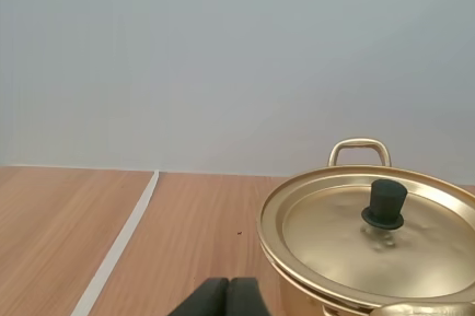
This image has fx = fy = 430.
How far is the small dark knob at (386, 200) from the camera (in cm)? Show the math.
Physical size ≈ 3.4 cm
Edges: (380, 228), (392, 180)
Apparent size = √((392 − 380)² + (228 − 180)²) = 49 px
Depth = focal length × physical size / apparent size = 430 × 3.4 / 49 = 29.8 cm
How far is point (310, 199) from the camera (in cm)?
32.4
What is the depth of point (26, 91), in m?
0.460
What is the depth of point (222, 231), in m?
0.408
